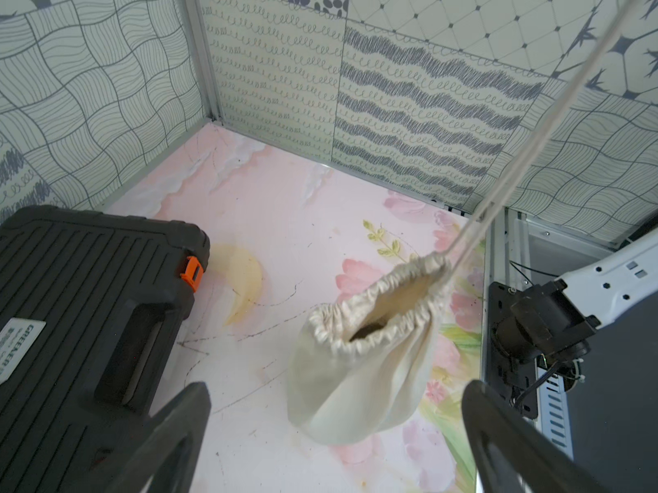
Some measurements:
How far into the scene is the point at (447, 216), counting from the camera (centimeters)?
About 61.0 centimeters from the camera.
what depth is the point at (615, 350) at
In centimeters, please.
Looks like 46.7 centimeters.
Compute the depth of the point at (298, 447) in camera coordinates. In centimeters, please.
Somewhere near 35.9 centimeters.
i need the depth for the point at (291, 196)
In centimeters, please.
Maybe 59.3 centimeters.
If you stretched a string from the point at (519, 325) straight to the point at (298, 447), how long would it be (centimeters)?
approx 34.3 centimeters
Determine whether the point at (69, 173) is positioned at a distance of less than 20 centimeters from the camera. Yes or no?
no
